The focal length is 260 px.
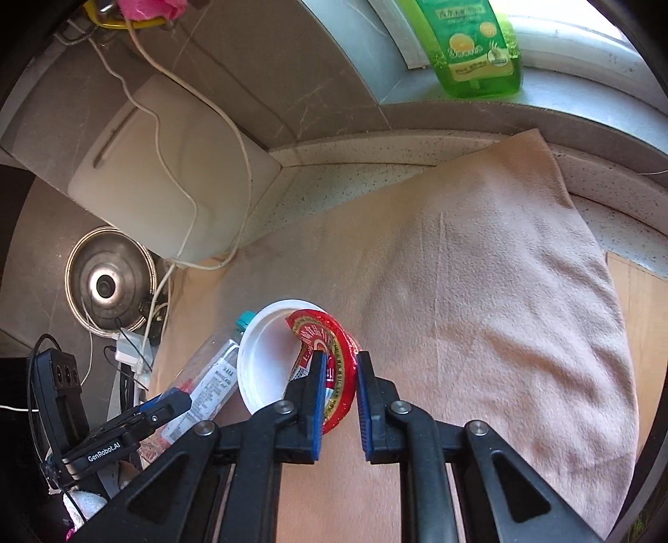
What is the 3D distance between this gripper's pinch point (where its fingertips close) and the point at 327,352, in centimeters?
1.0

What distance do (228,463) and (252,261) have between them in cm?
32.1

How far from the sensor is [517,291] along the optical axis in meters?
0.148

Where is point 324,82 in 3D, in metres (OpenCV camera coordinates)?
(-0.014, -0.245, 0.233)

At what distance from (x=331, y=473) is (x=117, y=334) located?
535 millimetres

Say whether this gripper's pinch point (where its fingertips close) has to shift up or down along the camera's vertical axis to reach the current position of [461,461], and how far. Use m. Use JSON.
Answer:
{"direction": "down", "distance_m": 0.017}

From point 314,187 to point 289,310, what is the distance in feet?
0.981

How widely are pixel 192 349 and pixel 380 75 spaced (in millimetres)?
478

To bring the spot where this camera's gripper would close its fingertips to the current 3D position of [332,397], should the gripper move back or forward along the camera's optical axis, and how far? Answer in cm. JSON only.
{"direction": "back", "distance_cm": 1.9}

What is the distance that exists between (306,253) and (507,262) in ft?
0.706

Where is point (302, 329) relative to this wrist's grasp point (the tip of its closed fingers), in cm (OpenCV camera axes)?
(-1.9, -1.5, 0.7)

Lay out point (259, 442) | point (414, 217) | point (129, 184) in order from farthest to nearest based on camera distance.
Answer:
point (129, 184) → point (414, 217) → point (259, 442)

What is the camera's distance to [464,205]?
19.7 centimetres

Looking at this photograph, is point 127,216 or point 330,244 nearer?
point 330,244

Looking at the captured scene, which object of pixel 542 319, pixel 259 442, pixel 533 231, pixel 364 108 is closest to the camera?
pixel 259 442

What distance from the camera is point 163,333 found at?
0.473 meters

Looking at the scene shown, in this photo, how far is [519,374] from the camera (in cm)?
12.8

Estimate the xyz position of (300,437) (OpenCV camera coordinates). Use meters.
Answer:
(-0.011, 0.045, 0.069)

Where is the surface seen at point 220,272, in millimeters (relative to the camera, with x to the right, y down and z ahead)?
(-190, -27, 392)

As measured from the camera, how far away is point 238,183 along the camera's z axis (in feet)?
1.407

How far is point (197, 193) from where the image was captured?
1.269 feet

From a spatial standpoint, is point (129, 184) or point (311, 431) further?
point (129, 184)

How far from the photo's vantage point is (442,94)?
190 millimetres

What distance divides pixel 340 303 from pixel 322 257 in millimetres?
64

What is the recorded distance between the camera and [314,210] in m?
0.355

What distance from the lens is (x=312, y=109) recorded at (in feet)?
0.954

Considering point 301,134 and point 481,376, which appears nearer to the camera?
point 481,376
